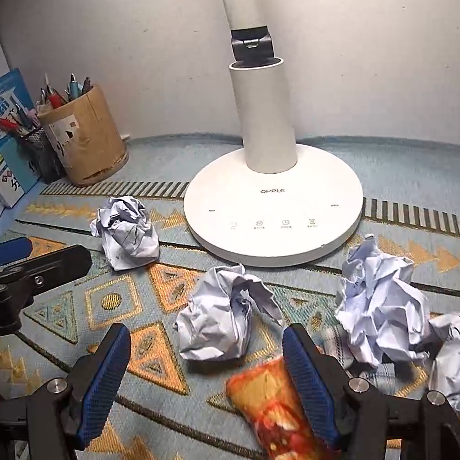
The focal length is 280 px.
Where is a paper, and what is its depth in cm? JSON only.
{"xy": [212, 326], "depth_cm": 13.9}
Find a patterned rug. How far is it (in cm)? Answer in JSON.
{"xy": [174, 455], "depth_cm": 13.0}
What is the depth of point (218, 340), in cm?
14.0
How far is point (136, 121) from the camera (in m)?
0.36
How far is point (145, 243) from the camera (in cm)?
21.8
